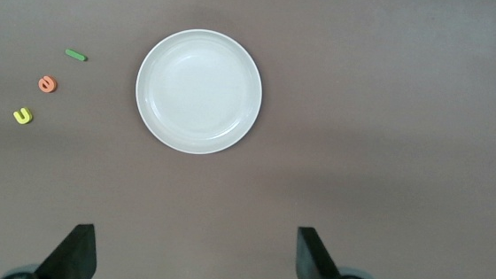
Distance, please: fingertips to the beige plate at x=199, y=91. In millimeters, please. Tell me briefly.
Estimated at 407 millimeters.
